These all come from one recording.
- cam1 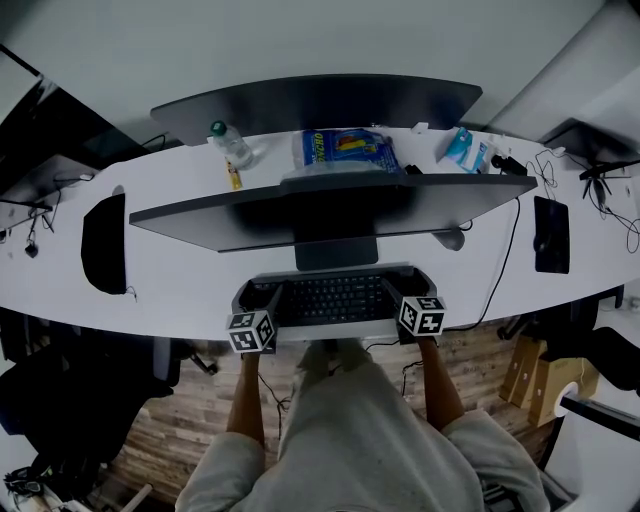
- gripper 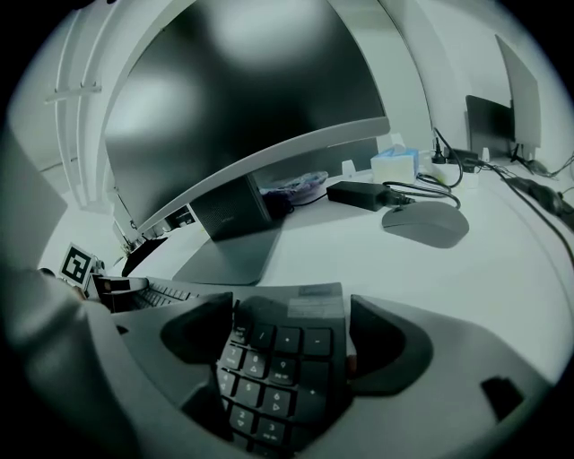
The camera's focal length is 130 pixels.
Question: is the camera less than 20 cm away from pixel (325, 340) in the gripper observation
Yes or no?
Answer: yes

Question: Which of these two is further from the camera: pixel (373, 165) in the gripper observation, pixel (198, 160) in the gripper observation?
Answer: pixel (373, 165) in the gripper observation

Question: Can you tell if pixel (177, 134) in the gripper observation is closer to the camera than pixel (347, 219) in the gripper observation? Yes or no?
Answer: yes

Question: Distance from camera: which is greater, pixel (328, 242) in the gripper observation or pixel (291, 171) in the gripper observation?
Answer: pixel (291, 171) in the gripper observation

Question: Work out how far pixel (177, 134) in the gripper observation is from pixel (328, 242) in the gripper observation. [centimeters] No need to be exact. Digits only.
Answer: 25

